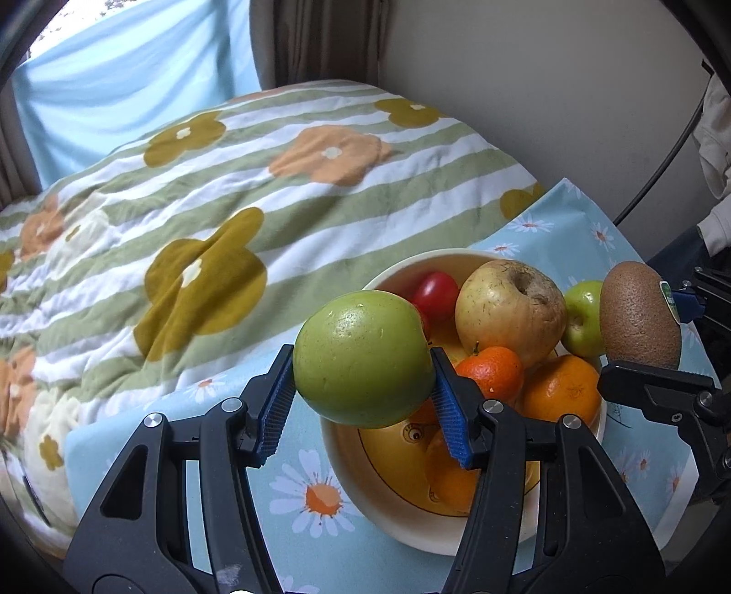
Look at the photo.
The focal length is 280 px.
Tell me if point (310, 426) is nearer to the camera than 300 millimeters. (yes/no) Yes.
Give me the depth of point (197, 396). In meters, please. 0.152 meters.
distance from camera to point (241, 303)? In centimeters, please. 38.2 centimeters.
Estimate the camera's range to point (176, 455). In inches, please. 2.3 inches.
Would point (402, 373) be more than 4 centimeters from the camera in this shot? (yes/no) Yes.
